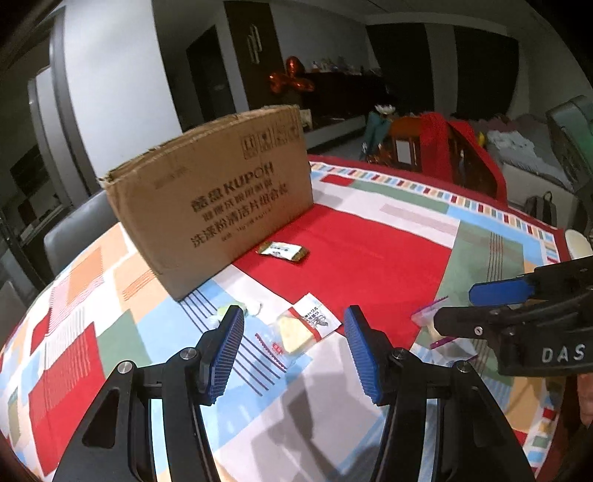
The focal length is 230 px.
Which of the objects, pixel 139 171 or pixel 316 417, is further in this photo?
pixel 139 171

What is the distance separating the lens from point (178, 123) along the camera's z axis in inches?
43.35

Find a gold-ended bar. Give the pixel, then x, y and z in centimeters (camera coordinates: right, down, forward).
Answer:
[284,252], at (-1.1, 0.1, 25.0)

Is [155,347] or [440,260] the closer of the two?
[155,347]

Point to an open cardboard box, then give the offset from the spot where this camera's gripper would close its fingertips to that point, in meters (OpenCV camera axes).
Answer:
[219, 197], offset (-0.075, -0.090, 0.087)

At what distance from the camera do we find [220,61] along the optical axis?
1934 mm

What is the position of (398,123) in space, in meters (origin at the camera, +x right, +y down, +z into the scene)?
(0.307, -0.376, 0.541)

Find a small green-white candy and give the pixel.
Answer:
(224, 311)

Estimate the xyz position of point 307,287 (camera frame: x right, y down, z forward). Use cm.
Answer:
(1.3, 3.4, 22.0)

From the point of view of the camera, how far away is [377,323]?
175mm

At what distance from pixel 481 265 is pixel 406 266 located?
0.095 metres

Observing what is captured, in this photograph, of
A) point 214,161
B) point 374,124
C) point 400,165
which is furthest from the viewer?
point 400,165

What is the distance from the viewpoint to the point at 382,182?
362mm

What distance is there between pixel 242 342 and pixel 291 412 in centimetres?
7.6

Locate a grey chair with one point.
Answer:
[70,230]

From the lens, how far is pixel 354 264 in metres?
0.231

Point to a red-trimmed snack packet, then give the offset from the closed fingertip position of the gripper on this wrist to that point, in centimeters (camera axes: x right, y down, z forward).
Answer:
(302, 328), offset (0.7, 2.7, 4.6)

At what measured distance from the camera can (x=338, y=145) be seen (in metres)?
2.960

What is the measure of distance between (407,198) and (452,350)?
243 millimetres

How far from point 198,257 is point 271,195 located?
4.37 inches

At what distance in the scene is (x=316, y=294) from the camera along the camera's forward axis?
0.693ft

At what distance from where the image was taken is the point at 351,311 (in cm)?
11.0
